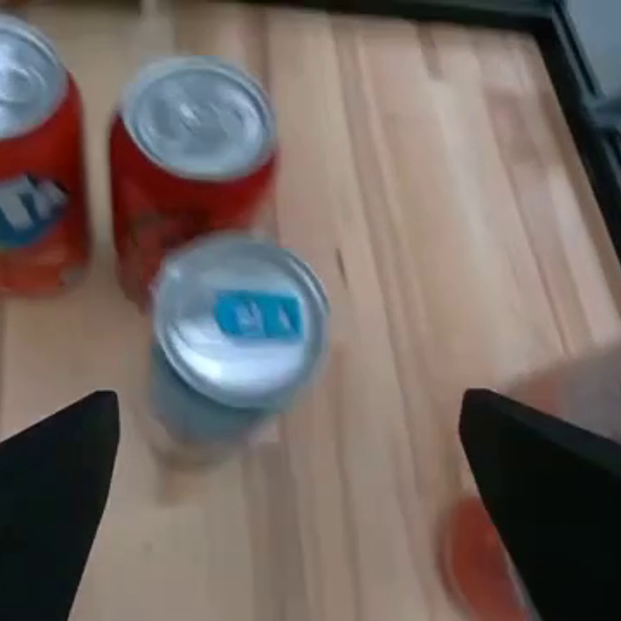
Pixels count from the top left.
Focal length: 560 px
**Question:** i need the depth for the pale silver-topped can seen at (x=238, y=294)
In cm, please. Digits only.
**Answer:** 16.3

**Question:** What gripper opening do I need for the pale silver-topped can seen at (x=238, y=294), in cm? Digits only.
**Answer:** 4.9

